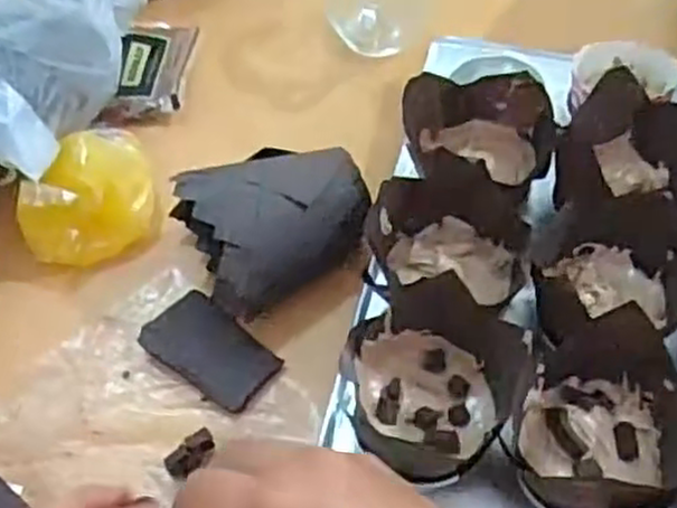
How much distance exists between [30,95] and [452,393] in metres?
0.269

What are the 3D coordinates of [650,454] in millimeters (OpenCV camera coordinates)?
(134, 86, 358)

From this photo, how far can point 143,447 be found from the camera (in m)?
0.413

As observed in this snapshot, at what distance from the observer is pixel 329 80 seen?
22.63 inches

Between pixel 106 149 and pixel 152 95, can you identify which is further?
pixel 152 95

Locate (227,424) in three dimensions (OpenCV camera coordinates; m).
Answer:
(-0.055, 0.084, 0.419)

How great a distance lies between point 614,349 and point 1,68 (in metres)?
0.338

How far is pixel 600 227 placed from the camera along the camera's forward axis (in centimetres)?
42.9

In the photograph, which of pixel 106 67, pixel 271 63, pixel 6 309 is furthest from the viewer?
pixel 271 63

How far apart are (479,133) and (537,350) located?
14.1 cm

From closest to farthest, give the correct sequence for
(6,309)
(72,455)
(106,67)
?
(72,455)
(6,309)
(106,67)

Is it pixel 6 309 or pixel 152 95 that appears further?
pixel 152 95

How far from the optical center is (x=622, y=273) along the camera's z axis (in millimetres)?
409

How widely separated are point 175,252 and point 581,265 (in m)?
0.225

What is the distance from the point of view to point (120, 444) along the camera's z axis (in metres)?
0.414

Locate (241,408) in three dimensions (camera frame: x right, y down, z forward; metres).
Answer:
(-0.049, 0.078, 0.424)

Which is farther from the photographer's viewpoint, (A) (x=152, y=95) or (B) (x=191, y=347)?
(A) (x=152, y=95)

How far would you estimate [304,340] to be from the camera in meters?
0.440

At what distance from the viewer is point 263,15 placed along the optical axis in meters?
0.624

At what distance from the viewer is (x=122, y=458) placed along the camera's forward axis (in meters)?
0.408

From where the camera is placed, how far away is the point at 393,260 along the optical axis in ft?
1.384

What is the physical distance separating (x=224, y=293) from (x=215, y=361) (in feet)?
0.128

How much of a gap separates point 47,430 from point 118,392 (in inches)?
1.47
